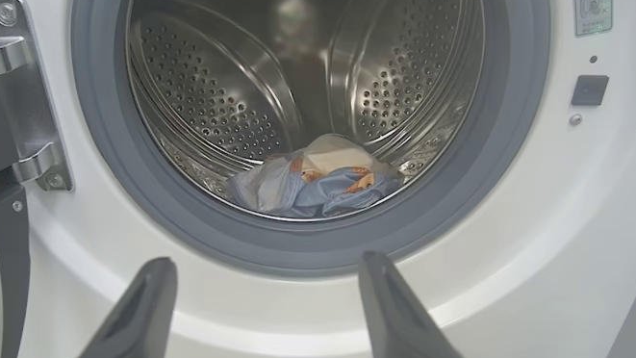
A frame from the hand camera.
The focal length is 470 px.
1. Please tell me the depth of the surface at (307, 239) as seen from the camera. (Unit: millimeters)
420 millimeters
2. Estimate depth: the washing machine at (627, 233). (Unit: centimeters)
39 centimeters
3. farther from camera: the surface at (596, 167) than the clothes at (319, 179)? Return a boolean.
False
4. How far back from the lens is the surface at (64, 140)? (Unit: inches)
13 inches
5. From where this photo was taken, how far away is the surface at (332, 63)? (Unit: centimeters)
66 centimeters
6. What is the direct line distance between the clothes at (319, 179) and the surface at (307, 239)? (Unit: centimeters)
10 centimeters
